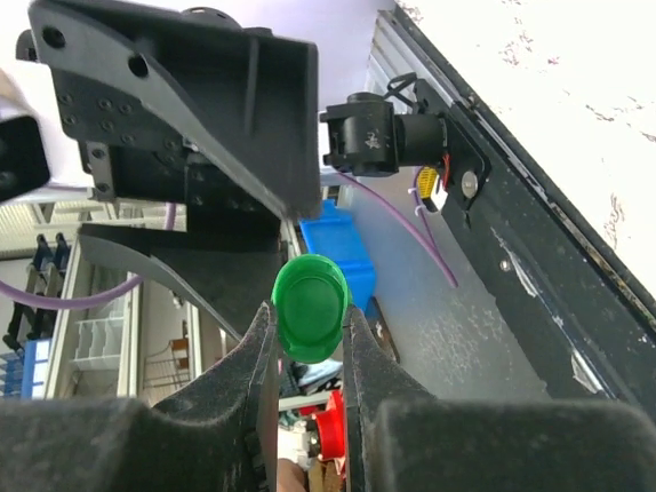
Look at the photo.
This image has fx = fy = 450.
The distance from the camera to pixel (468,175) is 0.50 m.
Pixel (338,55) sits 0.76 m from the camera.
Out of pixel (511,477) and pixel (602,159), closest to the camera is pixel (511,477).
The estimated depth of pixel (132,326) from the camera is 2.37 m.
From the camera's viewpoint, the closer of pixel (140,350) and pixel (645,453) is pixel (645,453).
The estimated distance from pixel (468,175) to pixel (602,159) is 0.18 m.
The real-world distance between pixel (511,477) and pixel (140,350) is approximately 2.59 m.
